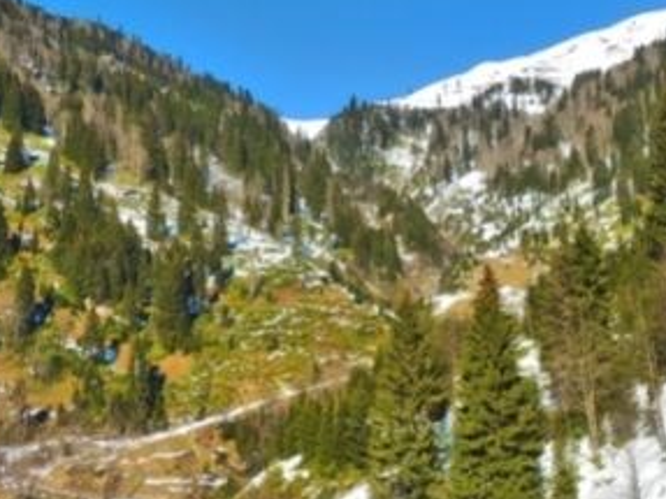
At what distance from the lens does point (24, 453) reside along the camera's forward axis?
104ft

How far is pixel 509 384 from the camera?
172 ft

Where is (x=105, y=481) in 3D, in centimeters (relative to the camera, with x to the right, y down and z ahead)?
(-823, 841, 3557)

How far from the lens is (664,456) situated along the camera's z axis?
46900 mm

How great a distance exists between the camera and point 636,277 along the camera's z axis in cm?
6059

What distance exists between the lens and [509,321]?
56.4 meters

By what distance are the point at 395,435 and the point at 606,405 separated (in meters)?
12.6

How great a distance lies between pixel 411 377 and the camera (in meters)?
60.8

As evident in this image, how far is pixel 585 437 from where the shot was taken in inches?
2150

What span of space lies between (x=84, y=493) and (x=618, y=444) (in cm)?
2808

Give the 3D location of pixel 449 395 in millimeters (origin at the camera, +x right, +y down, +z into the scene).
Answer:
(7847, 9893, 66282)

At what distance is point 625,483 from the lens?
47701 mm

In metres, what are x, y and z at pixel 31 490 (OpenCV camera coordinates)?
(-9.41, 7.54, 30.72)

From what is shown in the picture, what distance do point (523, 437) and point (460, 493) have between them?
446cm

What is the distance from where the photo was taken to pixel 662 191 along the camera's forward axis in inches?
2414

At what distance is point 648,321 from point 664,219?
982cm
